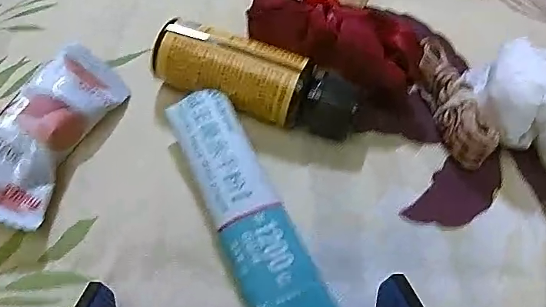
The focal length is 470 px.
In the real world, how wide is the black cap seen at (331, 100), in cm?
1.7
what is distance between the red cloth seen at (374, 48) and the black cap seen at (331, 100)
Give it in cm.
2.4
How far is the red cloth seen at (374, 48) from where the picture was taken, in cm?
14.8
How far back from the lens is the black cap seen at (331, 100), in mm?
146
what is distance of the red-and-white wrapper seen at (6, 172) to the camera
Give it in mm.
127
